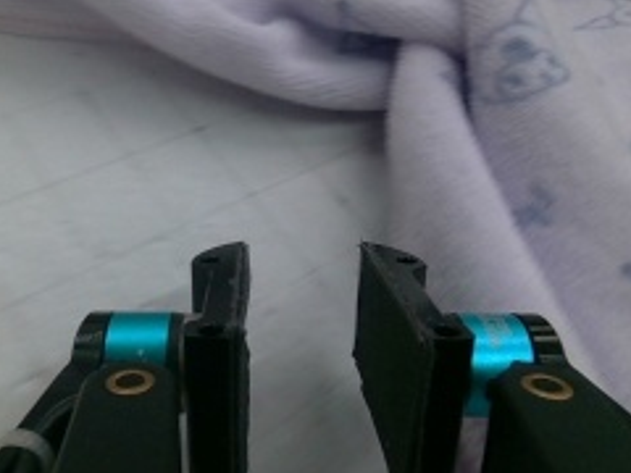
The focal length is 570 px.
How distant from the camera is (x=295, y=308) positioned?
12.3cm

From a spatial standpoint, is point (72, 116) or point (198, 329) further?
point (72, 116)

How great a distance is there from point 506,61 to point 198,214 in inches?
3.33

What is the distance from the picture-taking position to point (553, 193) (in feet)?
0.455

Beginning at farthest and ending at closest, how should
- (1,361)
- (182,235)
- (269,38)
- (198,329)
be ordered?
(269,38) → (182,235) → (1,361) → (198,329)

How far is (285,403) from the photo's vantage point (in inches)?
4.32

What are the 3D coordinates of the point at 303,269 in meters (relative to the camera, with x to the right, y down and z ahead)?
(-0.003, 0.007, 0.129)

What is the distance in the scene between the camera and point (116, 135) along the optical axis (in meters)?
0.137

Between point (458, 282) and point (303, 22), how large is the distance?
0.089 m

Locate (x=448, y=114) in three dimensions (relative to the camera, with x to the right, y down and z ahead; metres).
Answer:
(0.031, -0.029, 0.144)

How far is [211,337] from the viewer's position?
0.070 metres

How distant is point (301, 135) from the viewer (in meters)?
0.154

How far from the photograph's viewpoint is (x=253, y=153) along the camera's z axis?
14.5cm

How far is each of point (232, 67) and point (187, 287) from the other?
6.3 centimetres

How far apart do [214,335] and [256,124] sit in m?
0.091

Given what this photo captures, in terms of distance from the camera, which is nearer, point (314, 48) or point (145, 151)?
point (145, 151)

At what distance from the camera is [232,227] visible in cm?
13.1

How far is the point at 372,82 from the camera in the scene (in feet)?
0.530

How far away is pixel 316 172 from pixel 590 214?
6.3 cm

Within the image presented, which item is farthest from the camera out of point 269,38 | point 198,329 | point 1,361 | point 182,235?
point 269,38

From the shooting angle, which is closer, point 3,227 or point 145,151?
point 3,227

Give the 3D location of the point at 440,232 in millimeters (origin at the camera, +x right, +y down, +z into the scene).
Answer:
(25, -1, 119)

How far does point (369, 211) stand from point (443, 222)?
1.00 inches
